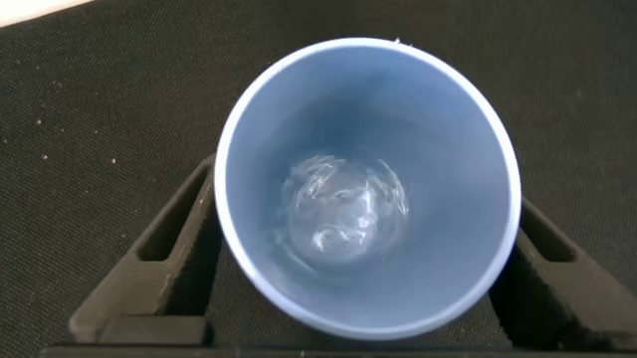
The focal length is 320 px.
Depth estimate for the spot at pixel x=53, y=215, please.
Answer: 16.7 centimeters
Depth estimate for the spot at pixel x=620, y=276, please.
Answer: 16.7 centimeters
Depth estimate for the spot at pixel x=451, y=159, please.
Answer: 9.7 centimeters
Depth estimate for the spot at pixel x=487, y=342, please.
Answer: 15.7 centimeters
